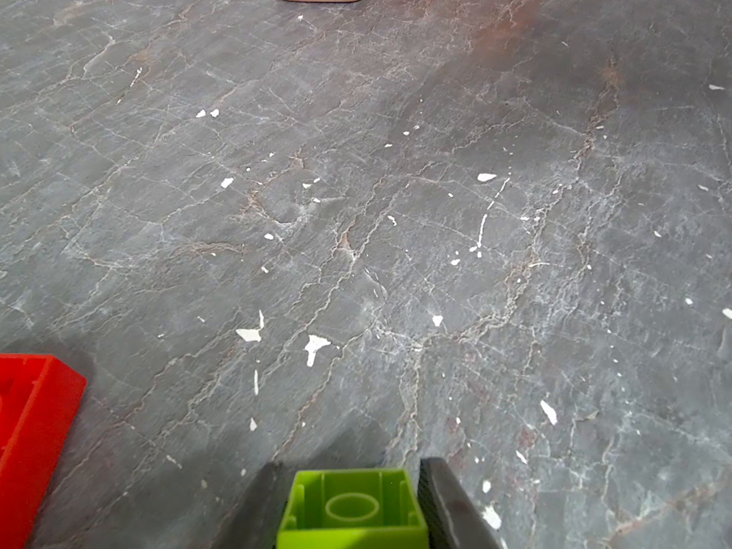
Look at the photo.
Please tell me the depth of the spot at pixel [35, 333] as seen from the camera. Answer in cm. Roughly 14.1cm.
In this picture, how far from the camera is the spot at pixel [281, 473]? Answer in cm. Close to 11.8cm.
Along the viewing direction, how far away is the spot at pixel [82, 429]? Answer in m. Depth: 0.125m.
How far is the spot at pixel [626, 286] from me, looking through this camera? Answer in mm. Around 158mm.
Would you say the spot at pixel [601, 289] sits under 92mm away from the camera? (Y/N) N
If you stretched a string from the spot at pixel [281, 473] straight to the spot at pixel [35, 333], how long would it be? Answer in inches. I'd say 4.1in.
